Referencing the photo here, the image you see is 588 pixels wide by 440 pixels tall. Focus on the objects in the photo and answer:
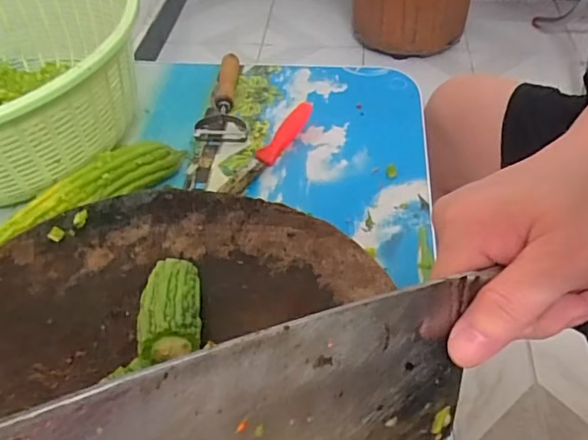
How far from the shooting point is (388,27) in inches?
51.94

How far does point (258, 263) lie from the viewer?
0.38 m

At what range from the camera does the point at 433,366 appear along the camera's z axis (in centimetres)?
22.5

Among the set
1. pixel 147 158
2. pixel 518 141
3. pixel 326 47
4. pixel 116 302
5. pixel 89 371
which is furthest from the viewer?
pixel 326 47

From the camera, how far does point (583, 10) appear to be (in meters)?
1.27

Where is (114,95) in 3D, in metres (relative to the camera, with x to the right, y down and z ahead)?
(-0.156, -0.108, 0.474)

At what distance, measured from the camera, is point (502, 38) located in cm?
139.1

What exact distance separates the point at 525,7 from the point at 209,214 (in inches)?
54.20

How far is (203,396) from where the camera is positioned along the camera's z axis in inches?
6.80

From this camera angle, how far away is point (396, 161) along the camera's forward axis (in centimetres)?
51.0

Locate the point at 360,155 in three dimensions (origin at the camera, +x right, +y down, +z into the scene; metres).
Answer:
(0.064, -0.063, 0.521)

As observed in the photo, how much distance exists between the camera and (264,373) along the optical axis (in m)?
0.18

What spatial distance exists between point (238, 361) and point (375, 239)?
29.3cm

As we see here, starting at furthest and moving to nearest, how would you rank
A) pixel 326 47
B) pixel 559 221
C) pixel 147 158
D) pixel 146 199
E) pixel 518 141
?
pixel 326 47 → pixel 518 141 → pixel 147 158 → pixel 146 199 → pixel 559 221

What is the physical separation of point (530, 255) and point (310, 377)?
9.6cm

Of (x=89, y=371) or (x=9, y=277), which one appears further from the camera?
(x=9, y=277)

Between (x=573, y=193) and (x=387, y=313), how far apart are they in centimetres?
8.7

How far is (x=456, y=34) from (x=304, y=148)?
3.289 feet

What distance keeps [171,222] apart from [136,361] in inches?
5.19

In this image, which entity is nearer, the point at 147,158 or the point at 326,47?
the point at 147,158

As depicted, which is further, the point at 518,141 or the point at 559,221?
the point at 518,141

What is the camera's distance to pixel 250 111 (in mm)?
572

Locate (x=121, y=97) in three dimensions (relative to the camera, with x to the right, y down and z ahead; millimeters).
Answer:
(-154, -109, 486)
